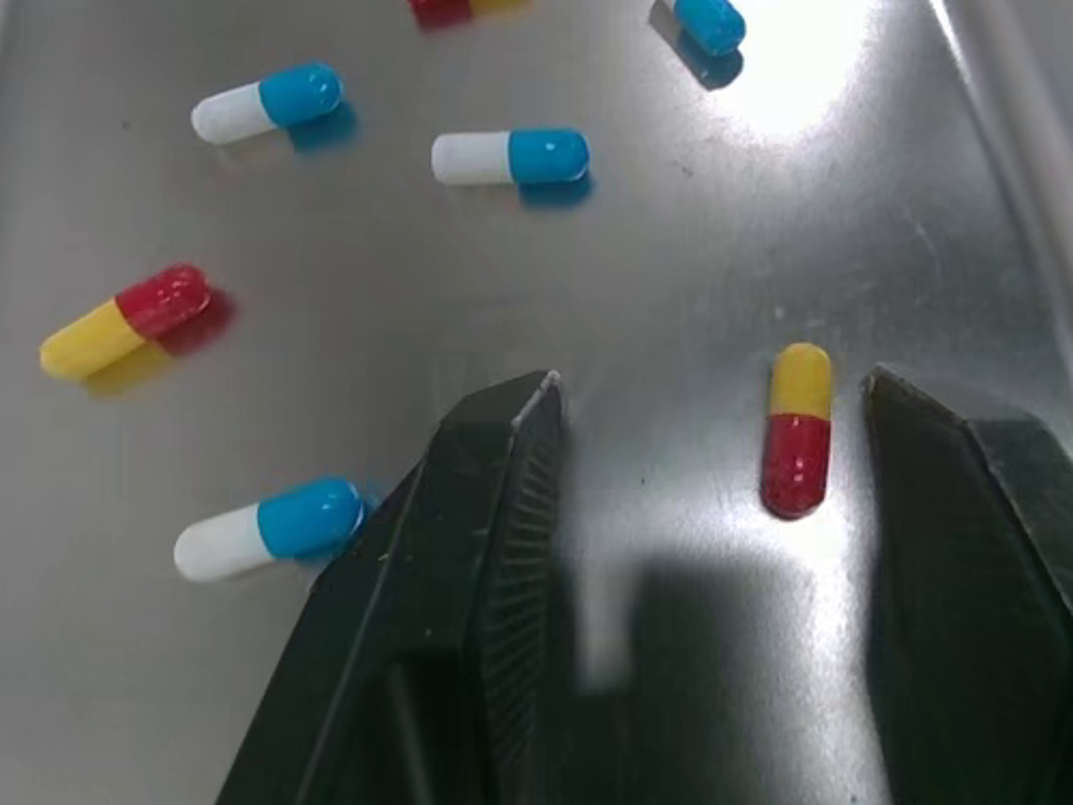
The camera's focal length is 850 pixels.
[request] Which side of the blue-white capsule near (290, 97), left or right from the camera's view, can a gripper come in from sideways with no risk of bumping the red-yellow capsule near (801, 376)?
[reply] left
[request] In this photo, which edge of the red-yellow capsule near (801, 376) faces toward the blue-white capsule near (290, 97): right or left?
[reply] left
